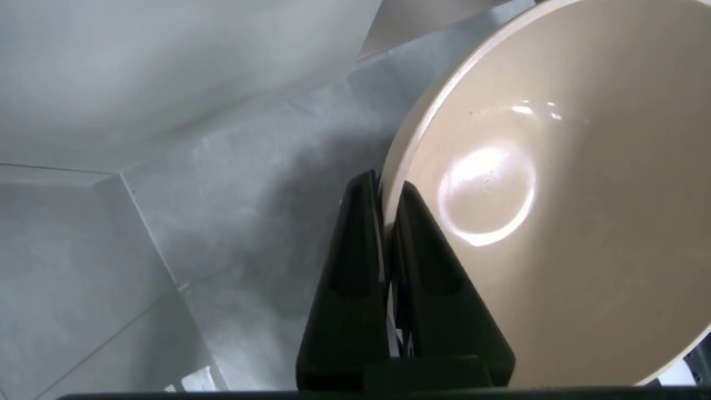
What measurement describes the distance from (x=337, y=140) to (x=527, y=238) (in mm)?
527

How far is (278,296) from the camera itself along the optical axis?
0.706 metres

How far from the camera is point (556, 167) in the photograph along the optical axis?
19.6 cm

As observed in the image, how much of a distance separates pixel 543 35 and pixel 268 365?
740 mm

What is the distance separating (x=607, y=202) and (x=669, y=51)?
0.076 meters

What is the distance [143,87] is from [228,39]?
0.106 meters

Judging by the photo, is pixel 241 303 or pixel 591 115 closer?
pixel 591 115

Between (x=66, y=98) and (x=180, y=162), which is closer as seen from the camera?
(x=66, y=98)

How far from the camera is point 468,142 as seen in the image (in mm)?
184

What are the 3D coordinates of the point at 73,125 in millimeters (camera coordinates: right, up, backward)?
(-307, 89, -387)

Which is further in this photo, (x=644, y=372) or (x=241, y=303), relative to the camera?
(x=241, y=303)

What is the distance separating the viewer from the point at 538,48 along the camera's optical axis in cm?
15.1

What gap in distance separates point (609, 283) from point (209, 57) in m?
0.398

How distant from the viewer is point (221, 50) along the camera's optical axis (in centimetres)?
37.8

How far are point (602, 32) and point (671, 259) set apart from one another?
10.8 cm

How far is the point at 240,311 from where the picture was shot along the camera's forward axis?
693mm

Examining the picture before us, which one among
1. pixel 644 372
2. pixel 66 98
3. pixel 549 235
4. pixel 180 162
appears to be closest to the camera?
pixel 644 372

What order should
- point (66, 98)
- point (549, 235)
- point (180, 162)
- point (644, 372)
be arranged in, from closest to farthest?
point (644, 372) → point (549, 235) → point (66, 98) → point (180, 162)

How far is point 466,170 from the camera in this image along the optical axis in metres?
0.191

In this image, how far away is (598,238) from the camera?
189 mm

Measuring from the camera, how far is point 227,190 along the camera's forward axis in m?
0.657

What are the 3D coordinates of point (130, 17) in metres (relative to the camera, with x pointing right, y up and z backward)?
(-0.170, 0.143, -0.269)

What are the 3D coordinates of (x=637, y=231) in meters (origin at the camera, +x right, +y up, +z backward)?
(0.142, -0.013, -0.179)
